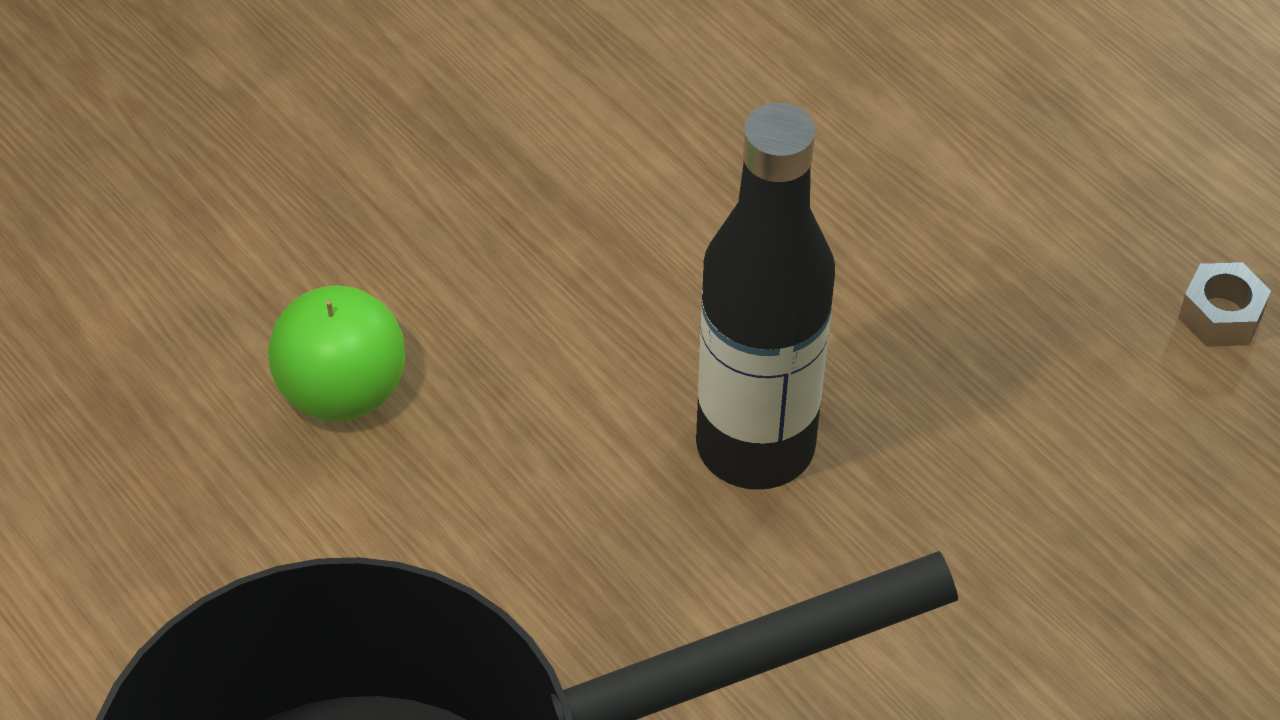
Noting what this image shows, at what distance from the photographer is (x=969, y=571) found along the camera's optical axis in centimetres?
118.9

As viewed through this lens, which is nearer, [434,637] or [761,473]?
[434,637]

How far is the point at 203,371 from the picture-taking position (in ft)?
4.124

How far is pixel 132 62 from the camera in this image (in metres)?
1.384

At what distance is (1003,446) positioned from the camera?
1232 millimetres

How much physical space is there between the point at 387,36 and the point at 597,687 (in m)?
0.511

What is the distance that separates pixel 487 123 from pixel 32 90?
0.254 metres

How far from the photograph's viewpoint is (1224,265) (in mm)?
1276

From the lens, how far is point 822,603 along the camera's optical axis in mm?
1020

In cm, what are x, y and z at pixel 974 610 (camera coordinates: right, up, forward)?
(15.9, -11.9, 117.6)

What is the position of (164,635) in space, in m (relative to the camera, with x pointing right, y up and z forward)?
(-0.199, -0.115, 1.034)

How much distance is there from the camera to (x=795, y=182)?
1057 millimetres

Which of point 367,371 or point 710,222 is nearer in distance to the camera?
point 367,371

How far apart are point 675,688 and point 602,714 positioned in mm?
32

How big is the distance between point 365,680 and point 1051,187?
46.8 centimetres

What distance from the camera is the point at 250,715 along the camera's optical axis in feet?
3.689

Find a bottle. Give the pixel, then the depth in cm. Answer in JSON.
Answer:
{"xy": [765, 313], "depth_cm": 110.4}
